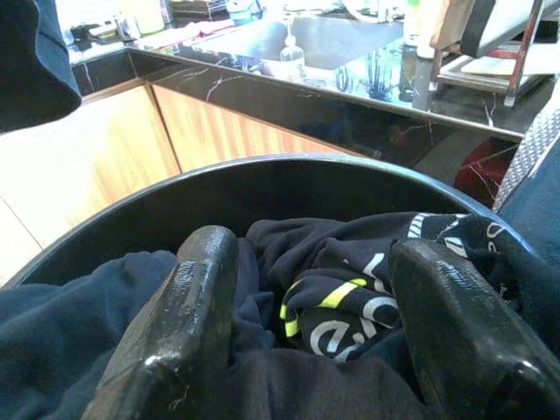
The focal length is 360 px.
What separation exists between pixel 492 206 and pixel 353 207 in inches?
12.18

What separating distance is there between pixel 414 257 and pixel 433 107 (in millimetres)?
467

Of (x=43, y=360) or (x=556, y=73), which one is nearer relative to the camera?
(x=43, y=360)

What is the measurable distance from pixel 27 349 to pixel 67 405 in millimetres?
26

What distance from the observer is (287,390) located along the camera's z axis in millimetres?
101

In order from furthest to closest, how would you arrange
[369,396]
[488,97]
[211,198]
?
[488,97] → [211,198] → [369,396]

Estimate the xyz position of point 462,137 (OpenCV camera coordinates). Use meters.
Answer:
(0.239, -0.098, 0.459)

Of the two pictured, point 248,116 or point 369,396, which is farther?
point 248,116

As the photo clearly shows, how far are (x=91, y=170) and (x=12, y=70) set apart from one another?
1.09m

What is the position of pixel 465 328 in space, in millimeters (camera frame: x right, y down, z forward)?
(33, 21, 63)

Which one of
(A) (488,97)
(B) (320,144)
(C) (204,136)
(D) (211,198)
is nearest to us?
(D) (211,198)

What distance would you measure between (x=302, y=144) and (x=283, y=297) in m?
0.56

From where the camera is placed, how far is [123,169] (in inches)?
48.64

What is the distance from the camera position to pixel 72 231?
0.722 feet

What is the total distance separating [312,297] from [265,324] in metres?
0.05

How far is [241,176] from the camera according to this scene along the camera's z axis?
259 mm

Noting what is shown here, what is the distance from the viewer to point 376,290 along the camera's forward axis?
182mm

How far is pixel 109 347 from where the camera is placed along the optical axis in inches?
5.95

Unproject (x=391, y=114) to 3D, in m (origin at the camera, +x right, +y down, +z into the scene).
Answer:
(0.164, -0.144, 0.518)

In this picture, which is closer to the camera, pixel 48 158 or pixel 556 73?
pixel 556 73

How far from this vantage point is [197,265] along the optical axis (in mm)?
76

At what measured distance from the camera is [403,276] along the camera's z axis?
96 mm

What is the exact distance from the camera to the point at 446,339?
0.07m
